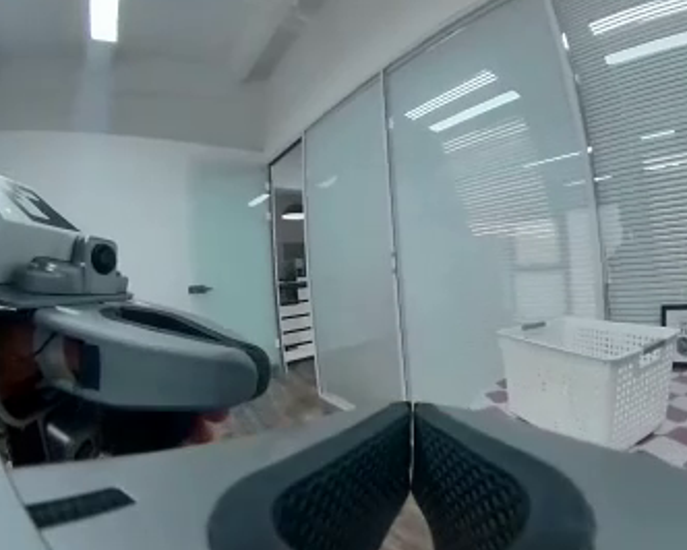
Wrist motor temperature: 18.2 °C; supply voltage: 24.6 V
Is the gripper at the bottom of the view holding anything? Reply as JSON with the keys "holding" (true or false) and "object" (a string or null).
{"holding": false, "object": null}
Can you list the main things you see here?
I can see a gripper with dark textured pads, another grey robotic device on the left, a white basket, frosted glass panels, window blinds, a door with a dark handle and a ceiling light.
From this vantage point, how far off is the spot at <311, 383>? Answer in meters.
3.23 m
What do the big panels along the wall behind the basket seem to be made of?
They seem to be made of frosted glass set in slim metal frames.
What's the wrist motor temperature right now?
18.2 °C
